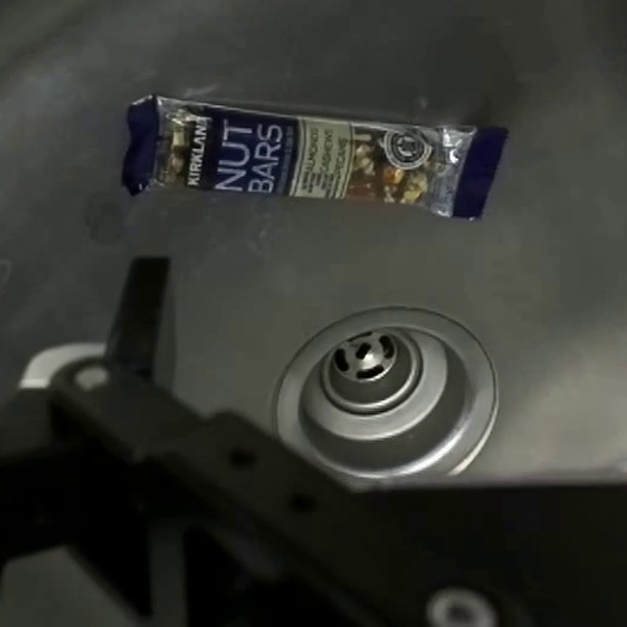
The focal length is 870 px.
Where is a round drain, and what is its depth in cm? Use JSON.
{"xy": [386, 389], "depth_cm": 46.7}
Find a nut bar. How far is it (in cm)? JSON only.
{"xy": [211, 147], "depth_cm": 35.6}
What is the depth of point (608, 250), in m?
0.417
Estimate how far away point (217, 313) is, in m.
0.407
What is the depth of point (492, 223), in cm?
40.6
